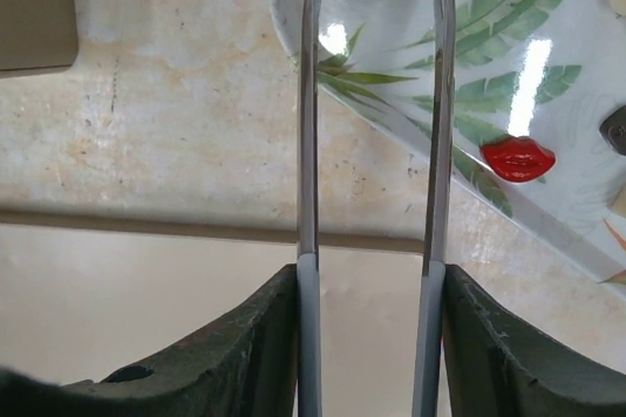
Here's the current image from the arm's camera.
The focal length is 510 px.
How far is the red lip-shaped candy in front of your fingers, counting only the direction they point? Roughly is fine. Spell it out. Eight centimetres.
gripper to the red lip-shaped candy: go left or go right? Right.
